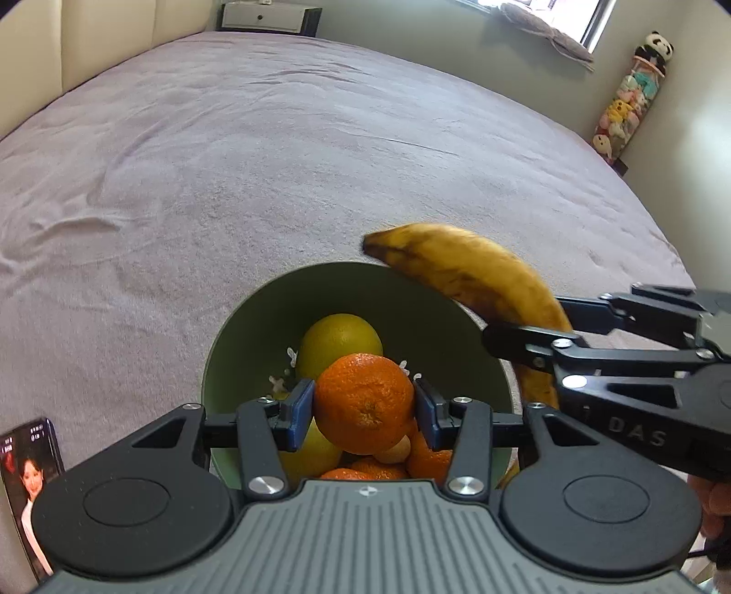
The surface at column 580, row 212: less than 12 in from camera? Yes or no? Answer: no
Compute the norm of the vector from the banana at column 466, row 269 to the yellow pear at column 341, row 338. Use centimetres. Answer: 10.7 cm
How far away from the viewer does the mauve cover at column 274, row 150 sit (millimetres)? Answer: 460 mm
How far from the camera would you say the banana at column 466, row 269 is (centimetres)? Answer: 15.3 cm
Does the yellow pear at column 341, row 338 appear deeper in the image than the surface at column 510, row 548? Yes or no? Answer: yes
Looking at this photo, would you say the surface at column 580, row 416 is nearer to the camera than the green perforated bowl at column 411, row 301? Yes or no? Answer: yes
